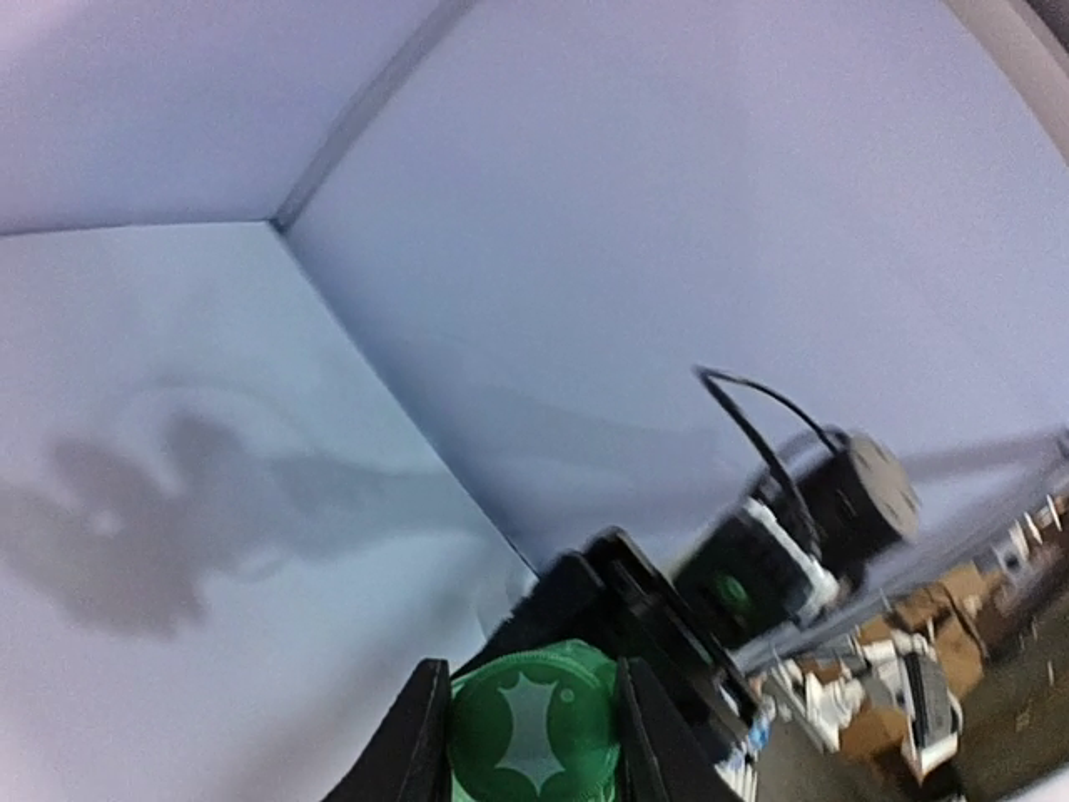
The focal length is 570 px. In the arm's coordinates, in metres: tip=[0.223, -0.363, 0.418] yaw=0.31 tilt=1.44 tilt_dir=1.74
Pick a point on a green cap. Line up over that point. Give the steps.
Green cap: at (531, 717)
Going straight down, the gripper lands at: (532, 688)
Offset right in the image ≈ -0.006 m
Offset up in the image ≈ -0.010 m
Image right, in the arm's axes = (cos(yaw), sin(yaw)) = (cos(0.31), sin(0.31)) = (0.952, 0.305)
Image up, in the arm's axes = (-sin(yaw), cos(yaw)) = (-0.305, 0.952)
Move = offset right * image right + offset up * image up = -0.006 * (0.952, 0.305) + (-0.010) * (-0.305, 0.952) = (-0.003, -0.011) m
New position = tip + move = (0.223, -0.363) + (-0.003, -0.011) = (0.220, -0.374) m
Length of the move = sqrt((-0.003)^2 + (-0.011)^2) = 0.011 m
Already lined up (within 0.02 m)? 0.011 < 0.02, so yes
